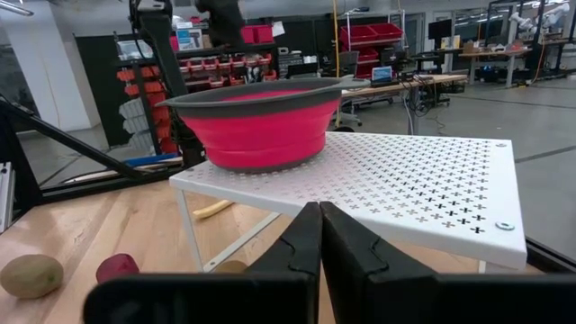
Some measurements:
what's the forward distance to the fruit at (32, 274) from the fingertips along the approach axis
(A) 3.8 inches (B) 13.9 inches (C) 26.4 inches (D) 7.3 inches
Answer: (D)
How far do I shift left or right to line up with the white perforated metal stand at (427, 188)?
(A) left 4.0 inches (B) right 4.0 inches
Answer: (B)
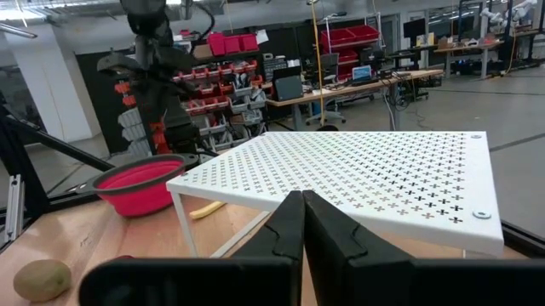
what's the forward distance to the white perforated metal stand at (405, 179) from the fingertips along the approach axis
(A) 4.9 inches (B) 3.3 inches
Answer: (A)
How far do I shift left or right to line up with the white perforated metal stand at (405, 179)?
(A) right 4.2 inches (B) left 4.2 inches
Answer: (A)
